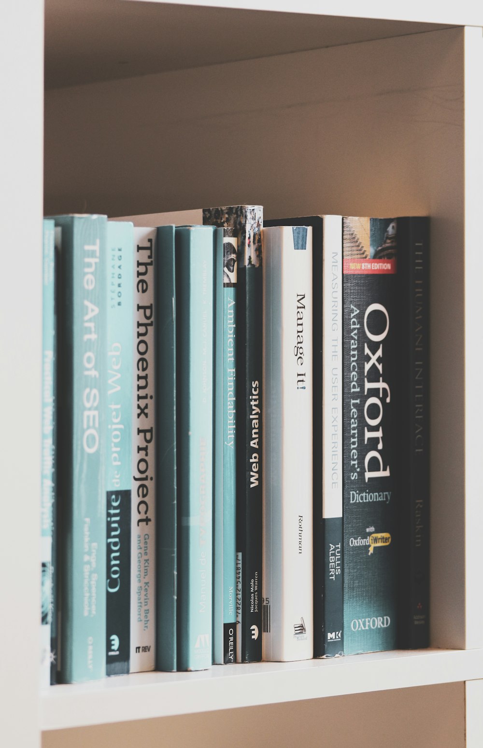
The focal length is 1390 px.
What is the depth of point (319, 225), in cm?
75.5
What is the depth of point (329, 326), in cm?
75.5
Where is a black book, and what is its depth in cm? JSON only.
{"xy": [415, 430], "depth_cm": 77.8}
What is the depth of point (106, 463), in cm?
70.4
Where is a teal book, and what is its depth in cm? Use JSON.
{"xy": [48, 462], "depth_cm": 68.1}
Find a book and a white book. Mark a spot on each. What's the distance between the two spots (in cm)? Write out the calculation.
Book: at (81, 443), depth ~ 68.8 cm
White book: at (145, 457), depth ~ 72.2 cm
Offset in the image plane ~ 3.0 cm
Depth offset = 72.2 - 68.8 = 3.4 cm
Total distance = sqrt(offset in the image plane**2 + depth offset**2) = sqrt(3.0**2 + 3.4**2) = 4.5 cm
